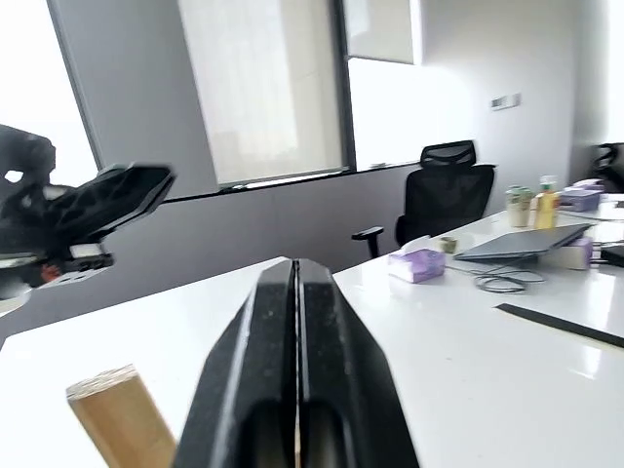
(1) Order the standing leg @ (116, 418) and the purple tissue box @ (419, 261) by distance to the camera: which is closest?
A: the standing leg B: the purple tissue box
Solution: A
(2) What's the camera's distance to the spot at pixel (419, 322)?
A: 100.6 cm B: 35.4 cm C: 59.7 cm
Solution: C
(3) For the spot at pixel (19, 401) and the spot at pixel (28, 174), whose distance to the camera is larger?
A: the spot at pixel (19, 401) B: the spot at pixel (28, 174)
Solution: A
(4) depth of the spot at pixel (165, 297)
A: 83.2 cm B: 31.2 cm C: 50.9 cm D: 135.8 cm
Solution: A
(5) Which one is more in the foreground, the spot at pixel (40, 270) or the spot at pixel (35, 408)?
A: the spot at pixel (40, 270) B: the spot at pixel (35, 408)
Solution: A
